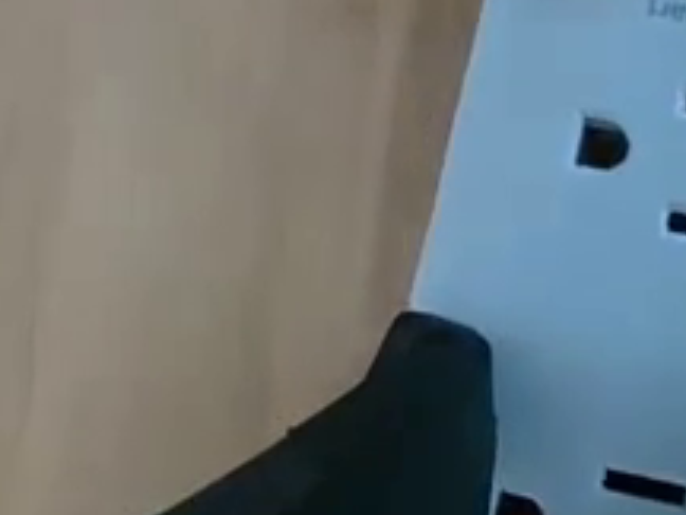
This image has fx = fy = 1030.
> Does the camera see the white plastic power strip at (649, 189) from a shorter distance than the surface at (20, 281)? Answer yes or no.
yes
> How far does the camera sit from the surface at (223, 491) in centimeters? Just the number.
7.2
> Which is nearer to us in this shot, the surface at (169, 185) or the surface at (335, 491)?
surface at (335, 491)
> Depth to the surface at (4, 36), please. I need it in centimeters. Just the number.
15.8
